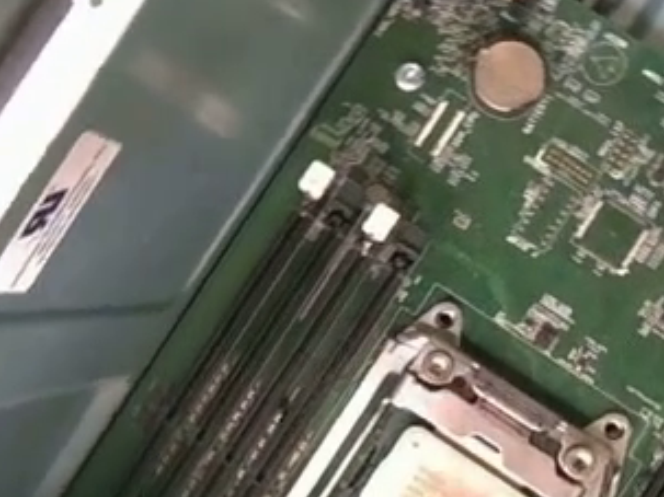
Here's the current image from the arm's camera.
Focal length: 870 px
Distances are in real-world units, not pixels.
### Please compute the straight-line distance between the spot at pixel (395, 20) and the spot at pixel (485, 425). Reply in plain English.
About 11.7 centimetres.

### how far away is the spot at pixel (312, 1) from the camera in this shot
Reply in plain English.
About 19.6 centimetres.

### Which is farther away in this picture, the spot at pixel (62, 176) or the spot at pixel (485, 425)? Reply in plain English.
The spot at pixel (485, 425) is more distant.

